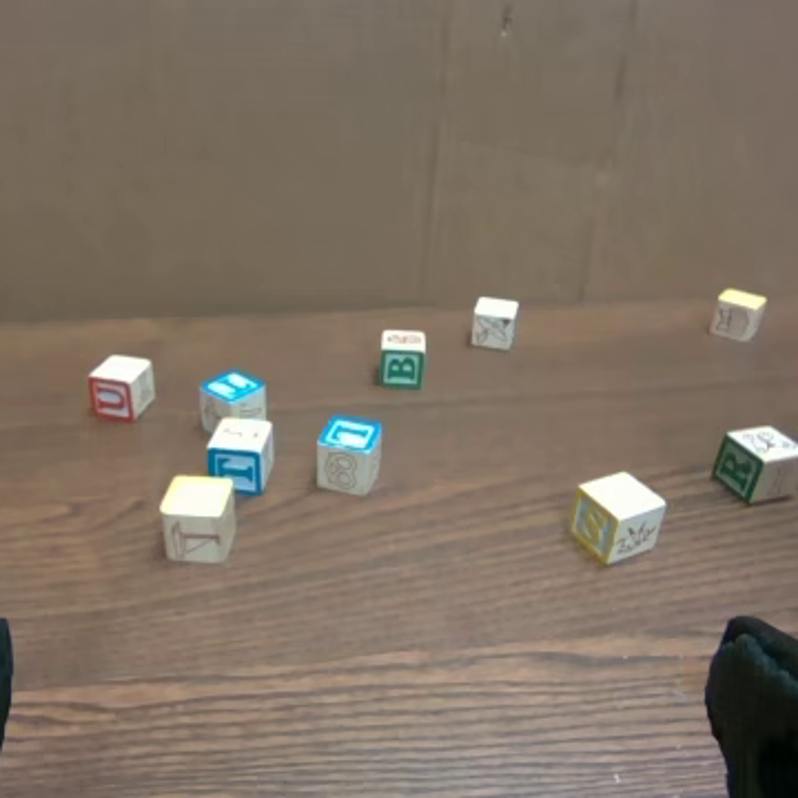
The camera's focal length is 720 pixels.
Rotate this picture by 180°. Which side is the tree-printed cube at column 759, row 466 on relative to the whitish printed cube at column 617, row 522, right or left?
left
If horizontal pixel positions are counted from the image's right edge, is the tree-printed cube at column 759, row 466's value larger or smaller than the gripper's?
smaller
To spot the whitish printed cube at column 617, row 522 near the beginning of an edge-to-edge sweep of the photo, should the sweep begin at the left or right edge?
right
